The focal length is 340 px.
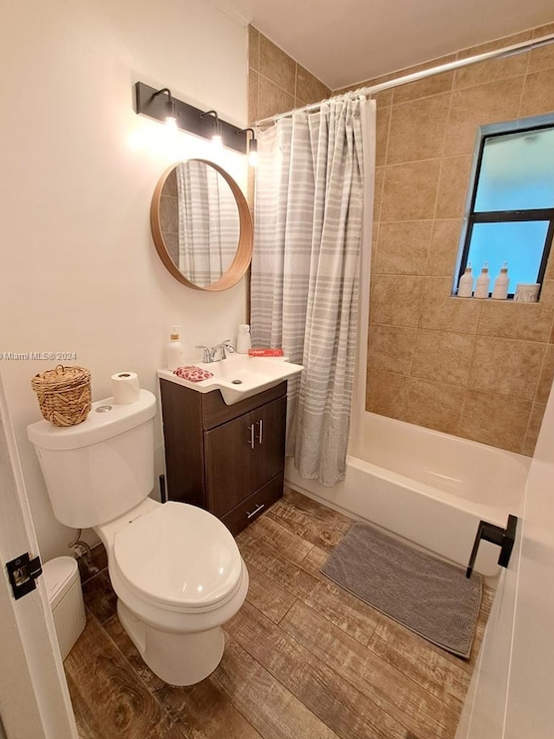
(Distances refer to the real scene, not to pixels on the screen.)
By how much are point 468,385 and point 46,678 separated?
2.29 m

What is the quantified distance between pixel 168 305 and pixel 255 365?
564mm

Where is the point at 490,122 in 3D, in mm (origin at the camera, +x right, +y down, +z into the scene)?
(1169, -1362, 1842)

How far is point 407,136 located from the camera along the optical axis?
2.08m

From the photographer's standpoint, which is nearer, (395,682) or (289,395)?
(395,682)

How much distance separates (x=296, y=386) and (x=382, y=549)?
951mm

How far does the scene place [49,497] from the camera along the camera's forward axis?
130 centimetres

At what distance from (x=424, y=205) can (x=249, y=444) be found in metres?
1.80

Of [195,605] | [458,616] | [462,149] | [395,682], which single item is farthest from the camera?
[462,149]

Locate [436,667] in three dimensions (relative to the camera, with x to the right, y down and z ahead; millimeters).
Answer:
(575, 1075, 1291)

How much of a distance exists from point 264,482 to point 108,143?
176 cm

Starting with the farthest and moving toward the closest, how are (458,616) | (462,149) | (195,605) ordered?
1. (462,149)
2. (458,616)
3. (195,605)

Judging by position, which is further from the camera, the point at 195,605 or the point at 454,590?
the point at 454,590

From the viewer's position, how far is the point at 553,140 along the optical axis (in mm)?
1850

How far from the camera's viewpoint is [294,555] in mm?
1713

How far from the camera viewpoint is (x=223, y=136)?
165 centimetres

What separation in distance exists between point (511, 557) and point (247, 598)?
117 centimetres

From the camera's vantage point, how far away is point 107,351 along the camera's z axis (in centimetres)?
143

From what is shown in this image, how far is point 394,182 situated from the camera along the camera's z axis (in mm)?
2171

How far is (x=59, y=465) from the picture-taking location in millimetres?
1160

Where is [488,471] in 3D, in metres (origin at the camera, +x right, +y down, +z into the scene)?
(1.28, 0.61, 2.13)

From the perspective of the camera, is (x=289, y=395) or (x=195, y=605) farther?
(x=289, y=395)

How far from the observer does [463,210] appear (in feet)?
6.60
